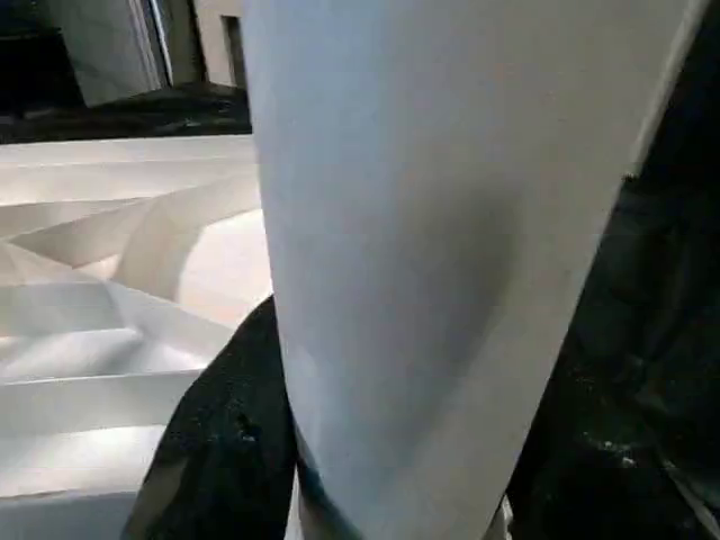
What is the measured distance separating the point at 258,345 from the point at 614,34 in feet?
0.224

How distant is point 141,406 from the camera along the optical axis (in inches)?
7.78

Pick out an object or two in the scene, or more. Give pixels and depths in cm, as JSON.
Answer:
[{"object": "held leg", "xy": [428, 224], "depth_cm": 4.6}]

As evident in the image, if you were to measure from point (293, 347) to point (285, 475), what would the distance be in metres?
0.025

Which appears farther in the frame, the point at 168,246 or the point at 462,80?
the point at 168,246

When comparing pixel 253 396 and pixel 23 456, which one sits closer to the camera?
pixel 253 396

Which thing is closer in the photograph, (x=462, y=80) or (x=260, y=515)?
(x=462, y=80)

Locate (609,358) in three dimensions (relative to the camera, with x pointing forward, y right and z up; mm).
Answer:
(264, 148, -52)

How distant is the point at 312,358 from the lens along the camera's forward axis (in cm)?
6.2

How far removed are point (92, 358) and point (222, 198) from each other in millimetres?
156

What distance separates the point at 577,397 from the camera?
0.071m

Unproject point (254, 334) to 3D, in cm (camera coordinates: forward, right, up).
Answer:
(8.4, -2.0, -1.2)

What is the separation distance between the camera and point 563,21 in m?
0.038

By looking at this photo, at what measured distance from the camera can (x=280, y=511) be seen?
0.243ft

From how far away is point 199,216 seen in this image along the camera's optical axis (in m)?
0.328

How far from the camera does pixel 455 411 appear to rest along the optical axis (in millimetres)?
60

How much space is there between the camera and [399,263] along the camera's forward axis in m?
0.049

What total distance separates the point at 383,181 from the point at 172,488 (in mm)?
48
